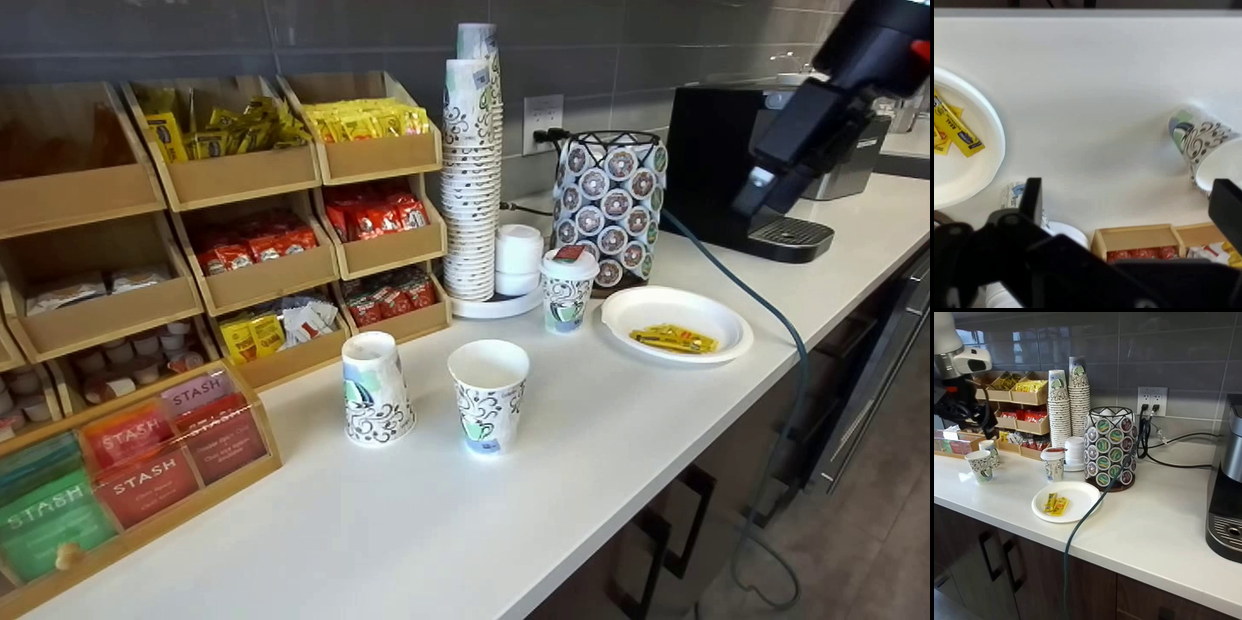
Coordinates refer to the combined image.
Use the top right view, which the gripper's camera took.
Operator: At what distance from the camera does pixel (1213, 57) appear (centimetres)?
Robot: It's about 43.4 centimetres away.
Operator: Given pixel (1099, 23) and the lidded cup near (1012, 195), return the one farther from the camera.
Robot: the lidded cup near (1012, 195)
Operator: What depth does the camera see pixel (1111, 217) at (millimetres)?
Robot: About 593 millimetres.
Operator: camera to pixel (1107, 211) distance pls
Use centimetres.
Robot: Looks like 57.8 centimetres.
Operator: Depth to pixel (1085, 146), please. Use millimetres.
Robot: Looks like 473 millimetres.
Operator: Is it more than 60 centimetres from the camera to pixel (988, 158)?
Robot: No
